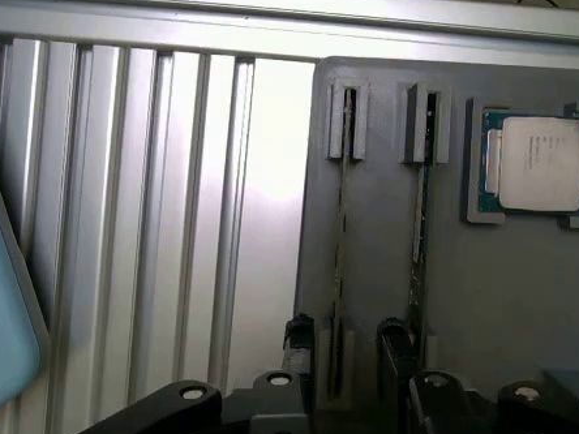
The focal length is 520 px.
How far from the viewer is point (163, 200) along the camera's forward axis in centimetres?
25.4

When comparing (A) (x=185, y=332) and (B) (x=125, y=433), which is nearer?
(B) (x=125, y=433)

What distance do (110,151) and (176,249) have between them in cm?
5.8

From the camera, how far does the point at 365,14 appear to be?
24.2cm

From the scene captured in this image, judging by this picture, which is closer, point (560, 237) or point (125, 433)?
point (125, 433)

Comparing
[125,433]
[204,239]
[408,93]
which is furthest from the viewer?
[204,239]

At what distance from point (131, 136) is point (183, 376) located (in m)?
0.12

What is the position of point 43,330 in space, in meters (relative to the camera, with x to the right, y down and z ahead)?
(-0.111, 0.051, 0.237)

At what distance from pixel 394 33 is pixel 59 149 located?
17.5 cm

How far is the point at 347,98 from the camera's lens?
21.4 cm

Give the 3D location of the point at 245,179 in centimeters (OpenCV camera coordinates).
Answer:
(-2.1, -1.9, 25.0)

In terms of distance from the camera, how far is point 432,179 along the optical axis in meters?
0.22

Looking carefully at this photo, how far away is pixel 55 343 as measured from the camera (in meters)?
0.26

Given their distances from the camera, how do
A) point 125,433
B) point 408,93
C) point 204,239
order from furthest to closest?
point 204,239 → point 408,93 → point 125,433

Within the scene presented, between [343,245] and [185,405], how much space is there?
0.495 ft

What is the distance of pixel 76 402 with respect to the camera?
26.2 cm

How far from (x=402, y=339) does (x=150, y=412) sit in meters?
0.08

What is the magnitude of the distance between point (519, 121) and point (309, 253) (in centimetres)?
11.3

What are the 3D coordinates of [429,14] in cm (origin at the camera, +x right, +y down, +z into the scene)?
(6.8, -9.8, 24.1)

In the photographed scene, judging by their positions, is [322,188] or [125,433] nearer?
[125,433]

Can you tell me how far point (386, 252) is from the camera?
24.2 cm

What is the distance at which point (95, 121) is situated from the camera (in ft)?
0.82

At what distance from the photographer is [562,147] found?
22.3cm
